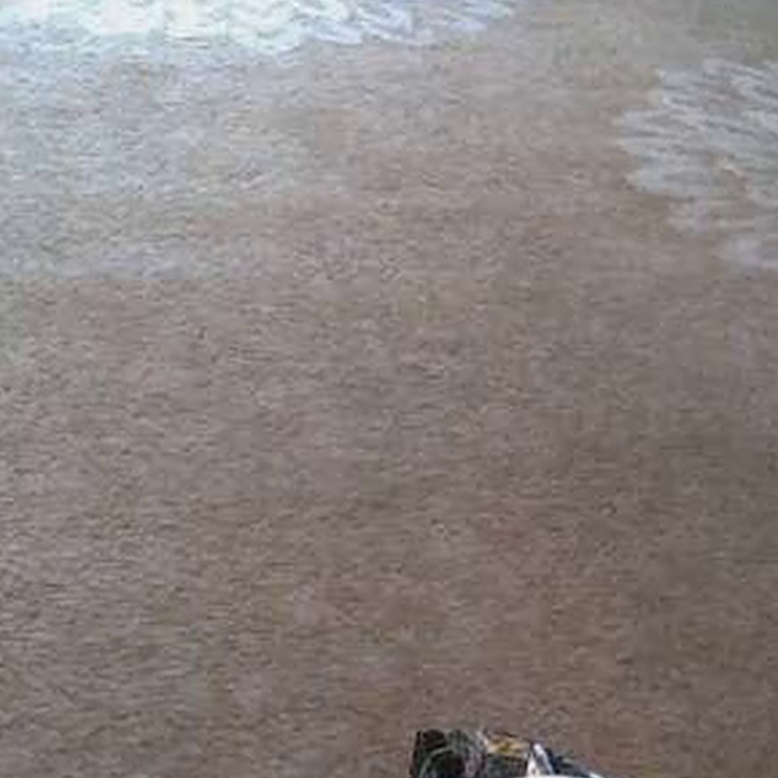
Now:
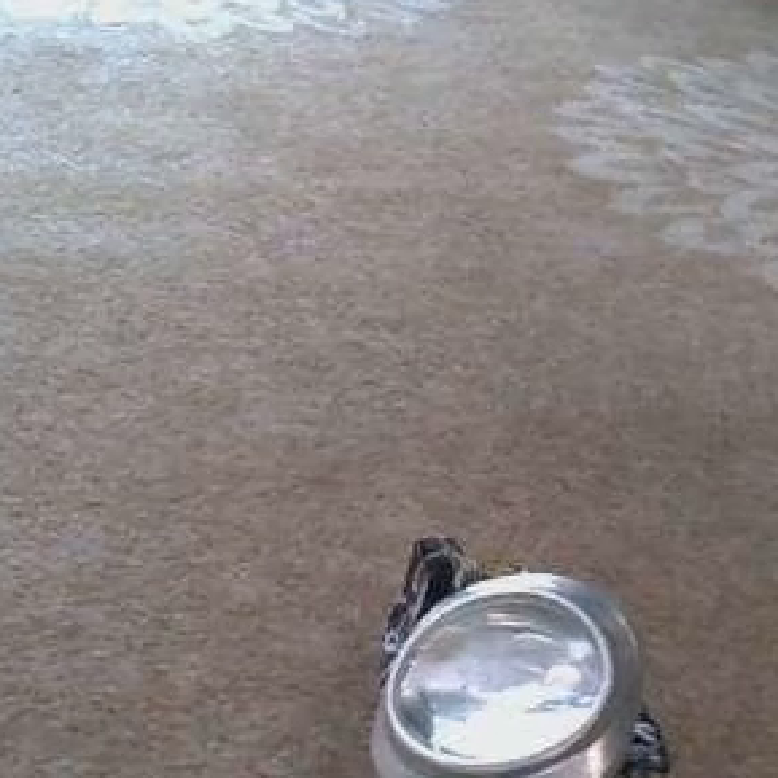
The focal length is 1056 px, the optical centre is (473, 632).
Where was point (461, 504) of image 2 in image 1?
[512, 529]
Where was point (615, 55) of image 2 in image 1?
[678, 60]
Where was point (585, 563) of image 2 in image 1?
[629, 589]
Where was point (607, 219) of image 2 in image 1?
[664, 235]
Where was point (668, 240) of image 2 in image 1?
[724, 257]
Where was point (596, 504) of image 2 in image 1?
[642, 530]
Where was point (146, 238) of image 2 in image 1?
[218, 260]
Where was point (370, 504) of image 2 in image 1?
[425, 529]
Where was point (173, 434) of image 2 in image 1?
[241, 458]
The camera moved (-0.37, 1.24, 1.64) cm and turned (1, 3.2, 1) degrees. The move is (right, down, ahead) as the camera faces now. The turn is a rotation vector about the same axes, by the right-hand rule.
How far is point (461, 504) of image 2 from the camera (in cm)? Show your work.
Same point in image 1: (512, 529)
Lens distortion: small
Corrected for the turn = (512, 529) rotated by (-1, -3.2, -1) degrees = (451, 547)
Parallax in y = 547 - 504 = 43 px
Pixels from centre = 547 - 632 = -85 px
Depth = (focal length × move down - pixels from centre × move ahead) / parallax = (1056 × 1.24 - (-85) × 1.64) / 43 = (1309.44 - (-139.4)) / 43 = 1448.84 / 43 = 33.7 cm
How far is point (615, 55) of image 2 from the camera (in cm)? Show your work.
Same point in image 1: (678, 60)
Lens distortion: too large to triangulate
Depth by eye ≈ 69.6 cm
